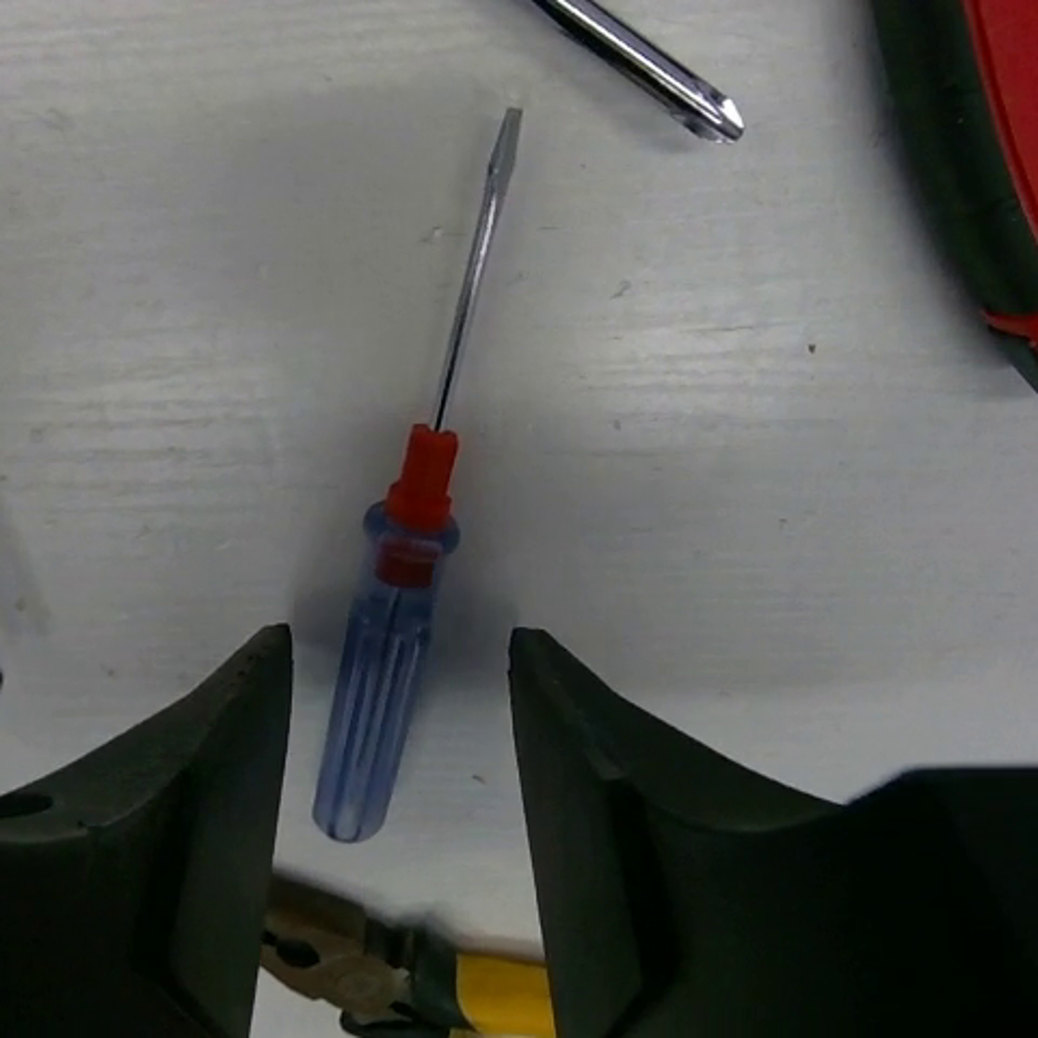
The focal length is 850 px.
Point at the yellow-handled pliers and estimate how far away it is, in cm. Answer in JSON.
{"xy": [401, 982], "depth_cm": 18.0}
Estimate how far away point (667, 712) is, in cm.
16.2
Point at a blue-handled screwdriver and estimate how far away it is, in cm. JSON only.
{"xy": [409, 528], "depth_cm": 13.7}
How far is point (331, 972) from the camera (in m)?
0.180
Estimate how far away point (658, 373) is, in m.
0.135
